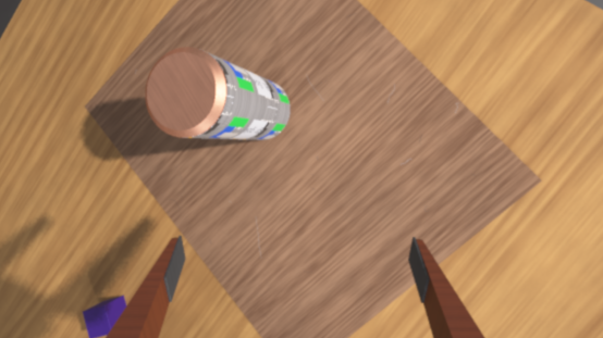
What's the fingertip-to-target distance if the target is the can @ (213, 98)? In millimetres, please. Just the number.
116
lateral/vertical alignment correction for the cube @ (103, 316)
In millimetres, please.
left by 180 / down by 227
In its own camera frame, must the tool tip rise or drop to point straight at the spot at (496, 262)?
down
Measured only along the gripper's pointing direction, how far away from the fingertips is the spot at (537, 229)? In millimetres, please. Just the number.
126
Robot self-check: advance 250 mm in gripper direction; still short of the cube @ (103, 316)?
no
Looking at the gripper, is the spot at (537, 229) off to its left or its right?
right
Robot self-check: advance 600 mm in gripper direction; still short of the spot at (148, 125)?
no
